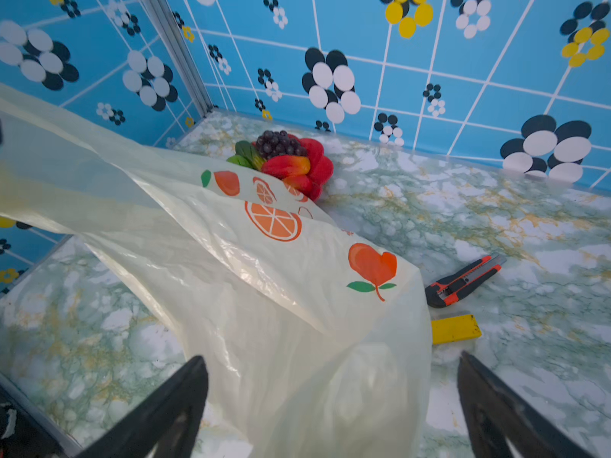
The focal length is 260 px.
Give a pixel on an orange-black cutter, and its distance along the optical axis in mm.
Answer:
(464,279), 394 mm

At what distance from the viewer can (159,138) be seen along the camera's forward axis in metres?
0.82

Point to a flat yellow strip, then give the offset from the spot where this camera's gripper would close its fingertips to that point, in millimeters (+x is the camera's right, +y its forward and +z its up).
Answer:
[455, 329], offset (213, 265, -91)

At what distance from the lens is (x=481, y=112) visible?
497 mm

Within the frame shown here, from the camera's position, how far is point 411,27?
46.0 centimetres

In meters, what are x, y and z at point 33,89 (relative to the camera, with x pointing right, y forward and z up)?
(-0.545, 0.576, 0.265)

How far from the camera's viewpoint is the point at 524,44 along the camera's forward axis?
391 mm

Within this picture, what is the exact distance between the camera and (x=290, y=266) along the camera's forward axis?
0.678 feet

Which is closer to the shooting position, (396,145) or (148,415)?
(148,415)

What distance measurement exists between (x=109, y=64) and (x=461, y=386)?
0.89 meters

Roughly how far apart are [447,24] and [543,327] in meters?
0.50

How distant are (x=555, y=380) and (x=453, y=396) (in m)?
0.14

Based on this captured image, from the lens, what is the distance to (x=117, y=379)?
43.4cm

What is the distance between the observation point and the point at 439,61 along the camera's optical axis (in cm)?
47.4

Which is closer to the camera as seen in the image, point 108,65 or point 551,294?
point 551,294

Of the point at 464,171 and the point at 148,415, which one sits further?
the point at 464,171

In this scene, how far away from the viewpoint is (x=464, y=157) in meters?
0.58

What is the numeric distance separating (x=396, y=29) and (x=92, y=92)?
2.300ft

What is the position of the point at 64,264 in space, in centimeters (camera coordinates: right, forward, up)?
(-49.0, 58.6, -6.7)
